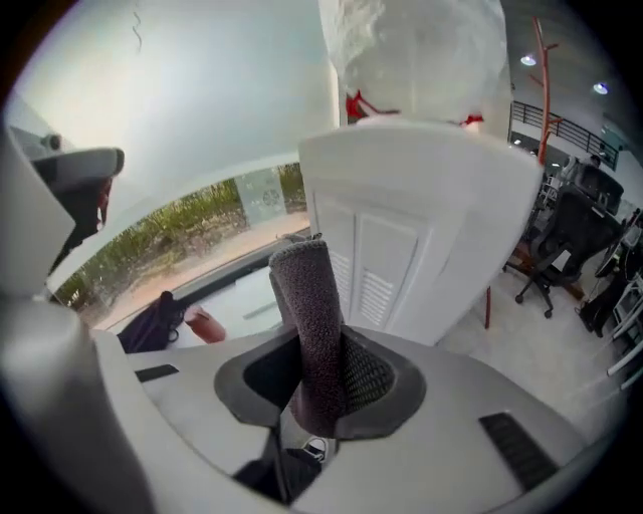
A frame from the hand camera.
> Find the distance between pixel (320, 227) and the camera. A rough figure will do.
It's about 27 cm away.
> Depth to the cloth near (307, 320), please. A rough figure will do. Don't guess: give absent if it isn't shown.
9 cm from the camera.
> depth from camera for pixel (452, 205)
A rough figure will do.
It's roughly 11 cm from the lens.
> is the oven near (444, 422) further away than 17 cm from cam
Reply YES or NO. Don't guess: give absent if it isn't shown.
absent
